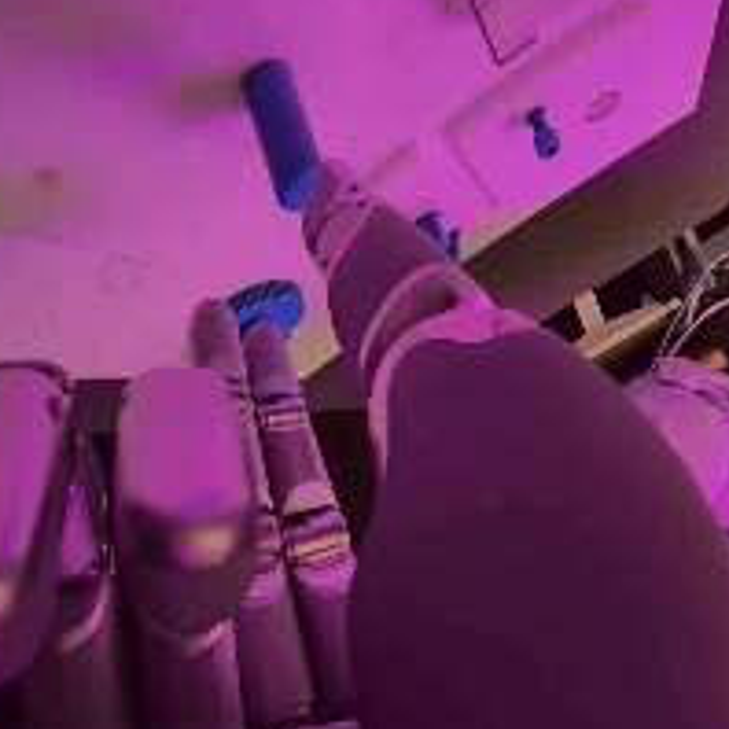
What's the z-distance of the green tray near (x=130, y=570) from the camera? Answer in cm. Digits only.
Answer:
No green tray visible
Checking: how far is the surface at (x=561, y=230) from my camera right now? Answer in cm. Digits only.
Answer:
42.5
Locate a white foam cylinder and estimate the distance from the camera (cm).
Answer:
No white foam cylinder in this image
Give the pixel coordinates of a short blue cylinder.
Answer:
(x=281, y=130)
